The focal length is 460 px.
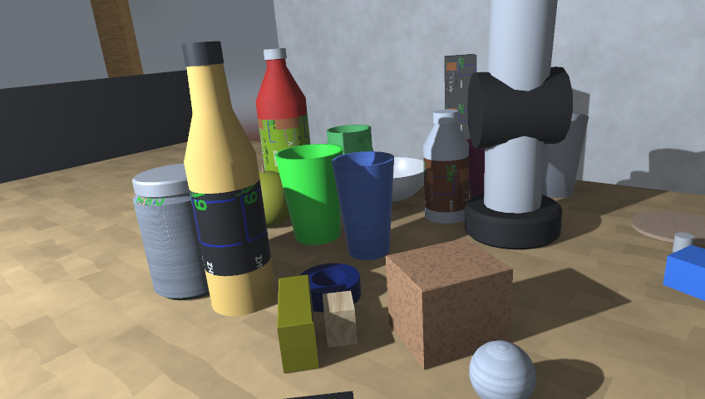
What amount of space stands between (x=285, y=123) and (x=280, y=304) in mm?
329

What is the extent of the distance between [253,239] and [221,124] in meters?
0.101

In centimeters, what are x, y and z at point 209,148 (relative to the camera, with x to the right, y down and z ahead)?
(-11.3, -4.1, 36.8)

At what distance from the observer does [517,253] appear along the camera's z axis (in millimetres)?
487

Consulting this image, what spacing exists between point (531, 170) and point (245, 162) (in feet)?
0.971

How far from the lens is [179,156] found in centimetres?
108.5

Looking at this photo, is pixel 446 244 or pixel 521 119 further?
pixel 521 119

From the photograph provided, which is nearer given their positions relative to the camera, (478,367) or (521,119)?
(478,367)

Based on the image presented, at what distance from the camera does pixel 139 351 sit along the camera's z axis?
0.373 meters

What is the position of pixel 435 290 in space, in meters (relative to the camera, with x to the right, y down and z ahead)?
(0.055, 0.061, 0.309)

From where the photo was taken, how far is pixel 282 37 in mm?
1454

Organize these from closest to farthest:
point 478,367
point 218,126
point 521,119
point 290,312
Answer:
point 478,367 → point 290,312 → point 218,126 → point 521,119

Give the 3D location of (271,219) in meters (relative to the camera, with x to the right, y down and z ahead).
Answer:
(-0.102, 0.026, 0.584)

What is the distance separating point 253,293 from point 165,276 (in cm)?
9.1

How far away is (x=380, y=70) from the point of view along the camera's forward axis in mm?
1248

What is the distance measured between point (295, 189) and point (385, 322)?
198 mm

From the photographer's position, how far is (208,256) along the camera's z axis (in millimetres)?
399

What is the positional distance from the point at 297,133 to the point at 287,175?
0.426 feet

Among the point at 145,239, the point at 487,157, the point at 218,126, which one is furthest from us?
the point at 487,157

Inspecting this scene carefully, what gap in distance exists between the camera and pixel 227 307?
41.0 centimetres

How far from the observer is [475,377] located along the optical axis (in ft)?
0.922

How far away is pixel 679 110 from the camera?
845 millimetres
